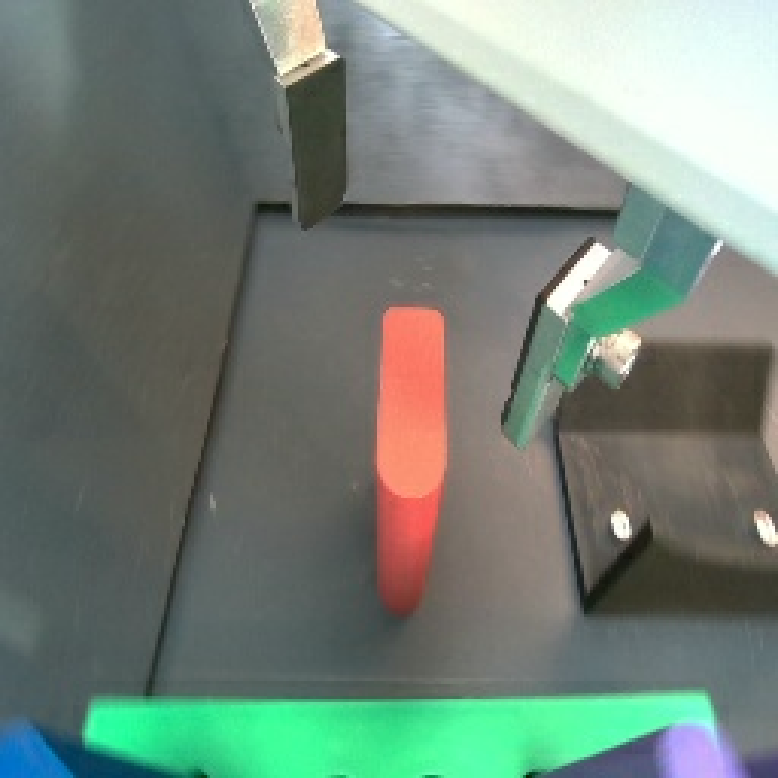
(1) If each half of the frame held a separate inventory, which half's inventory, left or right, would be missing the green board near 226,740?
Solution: Right.
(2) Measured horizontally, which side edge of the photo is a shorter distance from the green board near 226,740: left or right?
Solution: Left.
